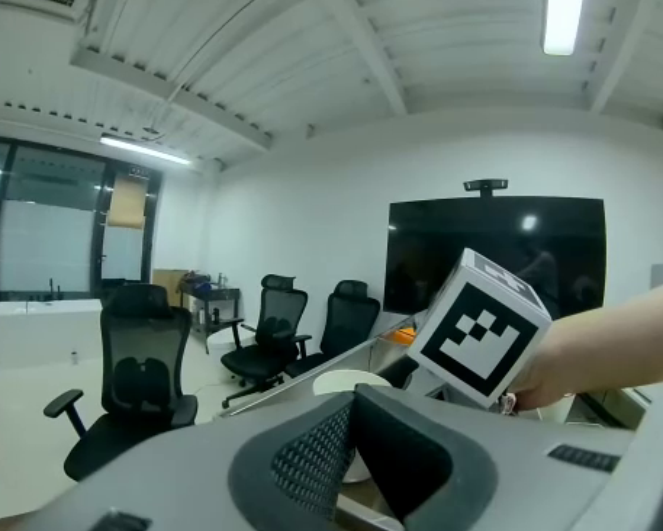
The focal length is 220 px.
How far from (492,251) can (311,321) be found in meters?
1.74

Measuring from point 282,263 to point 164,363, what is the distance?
1661 millimetres

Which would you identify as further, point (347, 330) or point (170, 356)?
point (347, 330)

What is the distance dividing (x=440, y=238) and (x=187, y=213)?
3817mm

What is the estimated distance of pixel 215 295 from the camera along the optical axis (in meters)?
2.69

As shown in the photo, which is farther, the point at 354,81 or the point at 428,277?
the point at 354,81

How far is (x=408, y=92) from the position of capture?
169.2 cm

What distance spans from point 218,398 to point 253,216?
7.065 ft

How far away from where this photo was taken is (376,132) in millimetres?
1955

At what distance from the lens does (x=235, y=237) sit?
9.900 ft

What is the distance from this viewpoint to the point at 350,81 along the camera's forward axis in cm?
171.4

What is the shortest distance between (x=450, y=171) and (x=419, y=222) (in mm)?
736

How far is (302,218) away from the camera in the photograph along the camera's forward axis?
2.36 m

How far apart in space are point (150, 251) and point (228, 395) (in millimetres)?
2672

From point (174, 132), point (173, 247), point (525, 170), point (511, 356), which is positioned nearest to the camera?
point (511, 356)

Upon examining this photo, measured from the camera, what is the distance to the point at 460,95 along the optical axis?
4.954 ft

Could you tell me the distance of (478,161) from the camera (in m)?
1.44

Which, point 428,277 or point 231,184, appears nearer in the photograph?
point 428,277

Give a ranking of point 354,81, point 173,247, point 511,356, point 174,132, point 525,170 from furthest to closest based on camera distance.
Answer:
point 173,247 > point 174,132 > point 354,81 > point 525,170 > point 511,356

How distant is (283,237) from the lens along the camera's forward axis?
2496 mm

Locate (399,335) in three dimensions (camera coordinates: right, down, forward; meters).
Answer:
(0.161, 0.167, 0.488)

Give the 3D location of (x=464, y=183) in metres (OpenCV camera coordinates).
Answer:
(0.772, -0.498, 1.123)

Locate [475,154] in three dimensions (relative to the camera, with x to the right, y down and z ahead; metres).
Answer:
(1.118, -0.913, 1.450)
